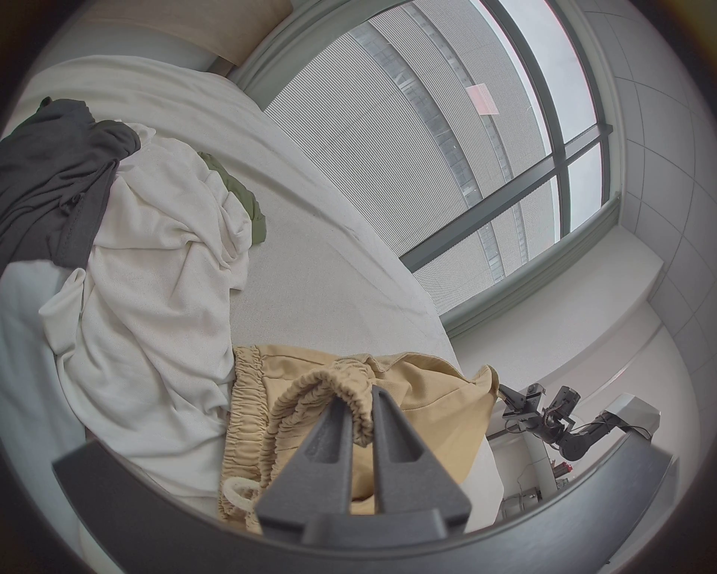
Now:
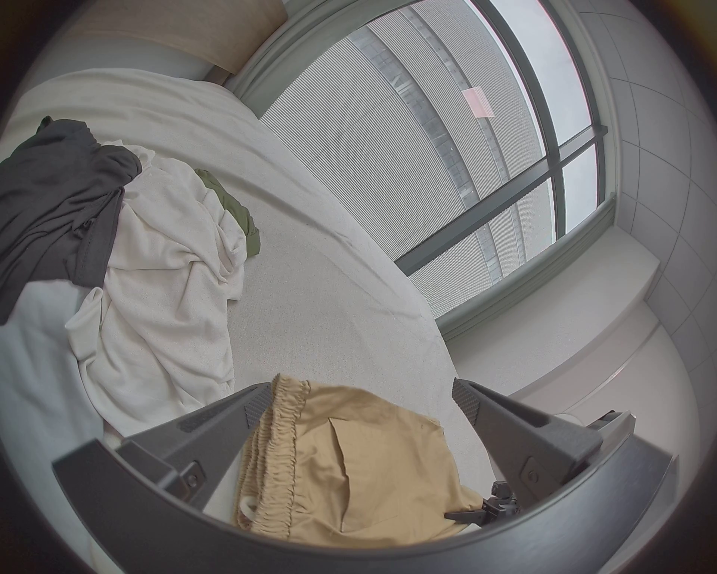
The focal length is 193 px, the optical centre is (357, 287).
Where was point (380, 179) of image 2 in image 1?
[383, 175]
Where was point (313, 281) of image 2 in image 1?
[320, 274]
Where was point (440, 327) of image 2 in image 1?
[444, 325]
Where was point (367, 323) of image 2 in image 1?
[376, 320]
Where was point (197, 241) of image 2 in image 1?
[197, 219]
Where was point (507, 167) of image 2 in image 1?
[510, 165]
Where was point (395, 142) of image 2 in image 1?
[399, 138]
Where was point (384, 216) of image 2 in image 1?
[387, 213]
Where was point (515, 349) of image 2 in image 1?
[517, 349]
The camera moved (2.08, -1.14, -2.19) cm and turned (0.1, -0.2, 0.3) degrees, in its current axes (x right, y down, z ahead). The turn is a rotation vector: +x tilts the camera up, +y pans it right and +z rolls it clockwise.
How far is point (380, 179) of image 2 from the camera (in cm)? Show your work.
In image 1: (383, 175)
Lens distortion: too large to triangulate
Estimated depth ≈ 107.7 cm
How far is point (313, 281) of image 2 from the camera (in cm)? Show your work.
In image 1: (320, 274)
Lens distortion: small
Corrected for the turn = (320, 274) rotated by (-0.1, 0.2, -0.3) degrees = (321, 275)
Disparity in x = 321 - 313 = 8 px, too small to triangulate
Estimated depth ≈ 36.6 cm
